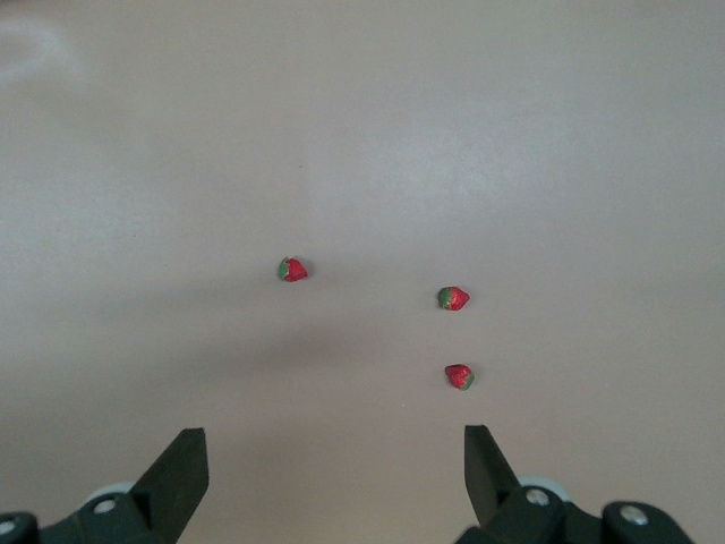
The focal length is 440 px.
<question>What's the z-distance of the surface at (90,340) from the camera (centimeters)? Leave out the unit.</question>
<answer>62</answer>
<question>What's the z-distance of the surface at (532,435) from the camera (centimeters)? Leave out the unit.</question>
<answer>63</answer>
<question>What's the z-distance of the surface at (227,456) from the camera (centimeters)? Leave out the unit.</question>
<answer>65</answer>
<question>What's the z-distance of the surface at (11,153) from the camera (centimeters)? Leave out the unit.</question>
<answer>59</answer>
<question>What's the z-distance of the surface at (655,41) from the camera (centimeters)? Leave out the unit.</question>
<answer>54</answer>
